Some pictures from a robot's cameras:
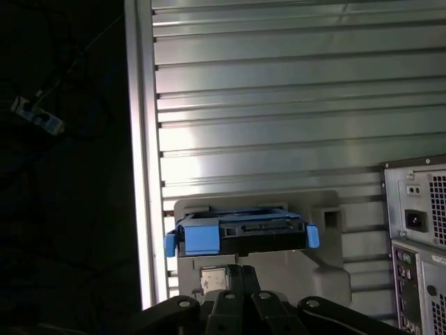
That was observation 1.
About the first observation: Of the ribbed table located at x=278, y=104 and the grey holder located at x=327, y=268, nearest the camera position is the grey holder.
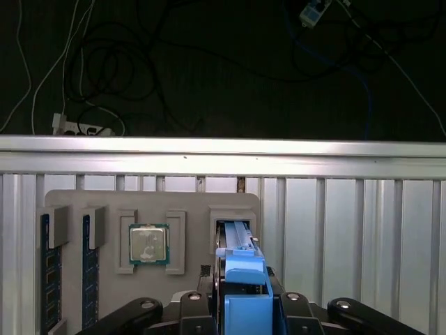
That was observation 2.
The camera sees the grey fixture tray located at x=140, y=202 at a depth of 26.5 centimeters.
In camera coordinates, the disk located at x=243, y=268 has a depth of 12.0 centimeters.
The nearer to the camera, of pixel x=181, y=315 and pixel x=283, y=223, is pixel x=181, y=315.
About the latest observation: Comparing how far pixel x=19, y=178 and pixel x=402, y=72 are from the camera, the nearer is pixel x=19, y=178.
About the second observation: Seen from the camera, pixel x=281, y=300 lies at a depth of 10.3 centimeters.
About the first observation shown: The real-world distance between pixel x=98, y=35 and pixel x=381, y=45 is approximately 123.0 centimeters.
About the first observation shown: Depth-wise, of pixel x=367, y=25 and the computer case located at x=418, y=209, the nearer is the computer case located at x=418, y=209.
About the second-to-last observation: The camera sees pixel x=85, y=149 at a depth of 120.0 centimeters.
